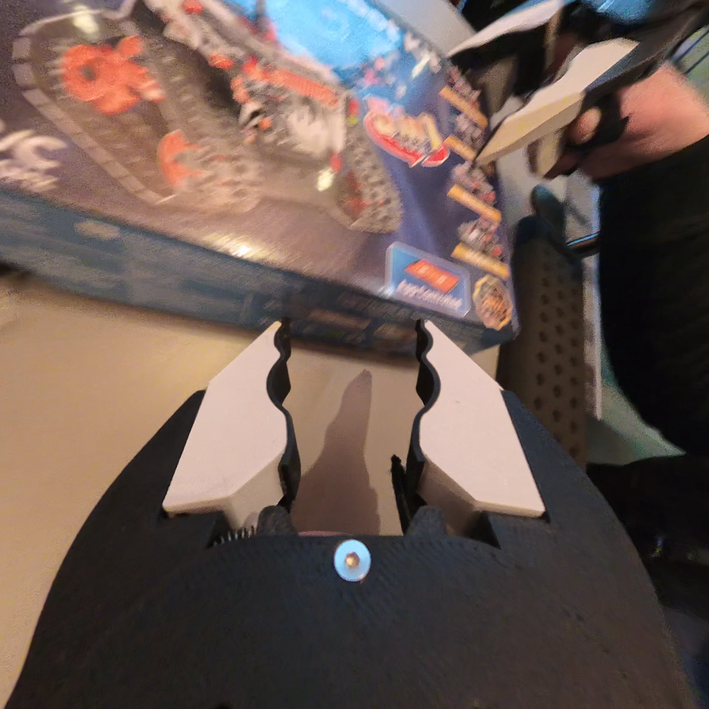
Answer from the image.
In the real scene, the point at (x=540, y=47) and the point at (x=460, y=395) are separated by 296 mm, point to point.
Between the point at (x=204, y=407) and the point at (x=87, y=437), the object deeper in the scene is the point at (x=87, y=437).
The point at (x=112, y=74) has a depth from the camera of 105 mm.
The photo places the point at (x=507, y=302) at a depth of 179 mm.
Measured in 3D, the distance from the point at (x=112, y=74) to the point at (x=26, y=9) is 27 mm.
